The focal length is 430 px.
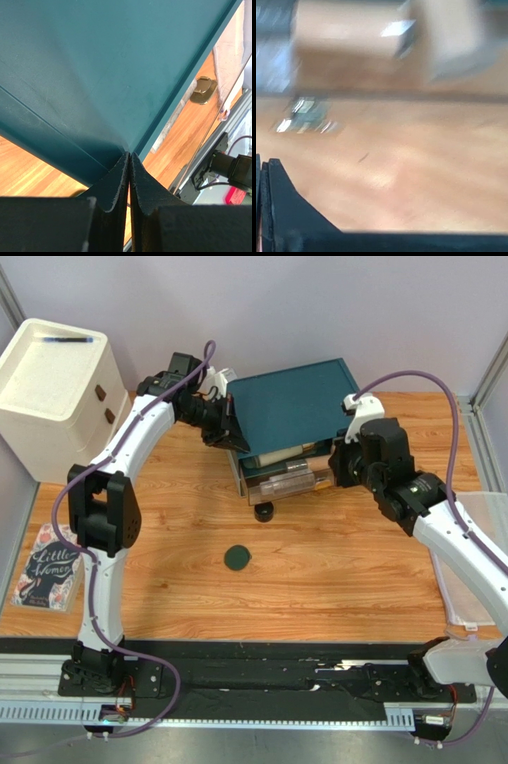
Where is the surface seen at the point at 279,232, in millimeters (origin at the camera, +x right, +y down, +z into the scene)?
(-20, 21, 80)

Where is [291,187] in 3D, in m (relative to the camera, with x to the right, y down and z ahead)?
(-0.024, 0.016, 0.111)

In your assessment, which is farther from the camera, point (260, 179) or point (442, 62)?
point (442, 62)

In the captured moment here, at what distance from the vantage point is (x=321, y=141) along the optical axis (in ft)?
1.173

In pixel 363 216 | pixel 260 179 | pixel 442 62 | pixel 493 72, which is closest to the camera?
pixel 260 179

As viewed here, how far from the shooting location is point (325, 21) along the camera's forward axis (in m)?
0.260

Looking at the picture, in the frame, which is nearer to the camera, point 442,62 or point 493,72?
point 442,62

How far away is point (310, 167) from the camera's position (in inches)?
13.94

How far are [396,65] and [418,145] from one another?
0.068 m

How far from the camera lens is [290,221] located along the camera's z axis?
0.087m

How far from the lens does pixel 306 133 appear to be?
356mm

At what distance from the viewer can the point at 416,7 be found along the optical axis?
0.262 metres

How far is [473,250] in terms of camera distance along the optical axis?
0.037m

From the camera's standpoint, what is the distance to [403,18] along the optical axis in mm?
265

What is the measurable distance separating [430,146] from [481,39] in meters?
0.119

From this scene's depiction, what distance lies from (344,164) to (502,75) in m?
0.146

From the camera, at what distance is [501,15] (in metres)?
0.333

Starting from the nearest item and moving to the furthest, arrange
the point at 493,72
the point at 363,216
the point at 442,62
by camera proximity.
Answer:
the point at 442,62 < the point at 363,216 < the point at 493,72

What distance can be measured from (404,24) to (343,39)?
3.7 cm

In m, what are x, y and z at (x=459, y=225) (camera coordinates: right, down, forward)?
(0.057, 0.077, 0.362)

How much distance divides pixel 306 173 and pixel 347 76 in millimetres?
89

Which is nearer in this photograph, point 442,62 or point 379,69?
point 442,62

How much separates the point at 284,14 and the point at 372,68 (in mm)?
118
